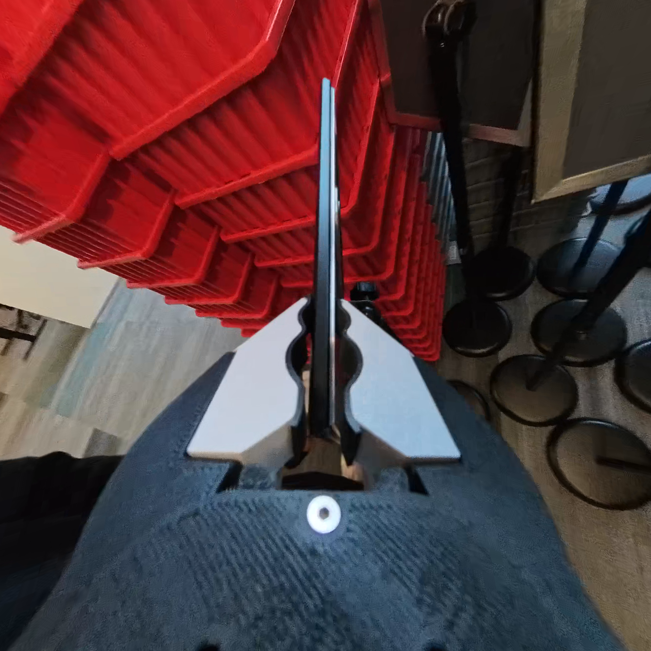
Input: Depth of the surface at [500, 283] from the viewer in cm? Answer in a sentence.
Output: It's about 109.3cm away.
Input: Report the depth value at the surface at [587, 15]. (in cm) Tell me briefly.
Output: Somewhere near 17.3cm.
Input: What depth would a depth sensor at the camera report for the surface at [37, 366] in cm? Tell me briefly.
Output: 323.7cm from the camera.
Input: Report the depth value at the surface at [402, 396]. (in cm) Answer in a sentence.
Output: The surface at [402, 396] sits about 7.8cm away.
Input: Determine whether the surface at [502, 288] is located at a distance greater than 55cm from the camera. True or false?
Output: true
